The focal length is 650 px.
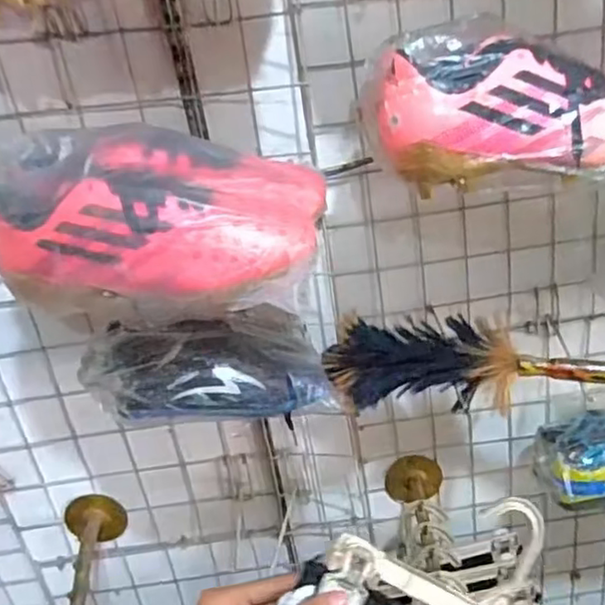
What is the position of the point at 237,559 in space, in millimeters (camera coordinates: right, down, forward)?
(-89, 351, 869)

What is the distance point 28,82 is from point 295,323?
33.4 cm

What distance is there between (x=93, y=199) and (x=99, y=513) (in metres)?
0.470

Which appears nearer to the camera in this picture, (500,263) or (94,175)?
(94,175)

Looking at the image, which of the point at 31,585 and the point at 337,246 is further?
the point at 31,585

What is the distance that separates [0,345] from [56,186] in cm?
30.2

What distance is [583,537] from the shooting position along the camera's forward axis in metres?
0.888

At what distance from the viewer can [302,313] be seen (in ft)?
2.396

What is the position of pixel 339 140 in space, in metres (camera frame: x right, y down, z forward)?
(0.039, -0.158, 0.675)

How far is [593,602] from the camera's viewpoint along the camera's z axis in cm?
92.5

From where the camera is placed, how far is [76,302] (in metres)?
0.574

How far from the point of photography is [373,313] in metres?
0.746

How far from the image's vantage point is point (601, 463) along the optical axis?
674 mm

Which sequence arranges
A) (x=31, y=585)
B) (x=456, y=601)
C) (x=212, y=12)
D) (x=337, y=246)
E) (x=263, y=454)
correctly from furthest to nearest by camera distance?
(x=31, y=585)
(x=263, y=454)
(x=337, y=246)
(x=212, y=12)
(x=456, y=601)

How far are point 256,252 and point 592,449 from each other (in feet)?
1.456

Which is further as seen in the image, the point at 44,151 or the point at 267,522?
the point at 267,522

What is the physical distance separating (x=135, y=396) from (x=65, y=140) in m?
0.218

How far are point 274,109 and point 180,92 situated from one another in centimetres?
8.8

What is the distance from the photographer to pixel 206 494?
0.835 meters

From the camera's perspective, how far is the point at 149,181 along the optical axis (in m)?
0.522

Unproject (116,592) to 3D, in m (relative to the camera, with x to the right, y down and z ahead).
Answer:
(-0.259, 0.405, 0.898)

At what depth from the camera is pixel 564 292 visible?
0.740 metres

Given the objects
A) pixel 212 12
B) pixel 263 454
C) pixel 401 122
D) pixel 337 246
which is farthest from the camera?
pixel 263 454
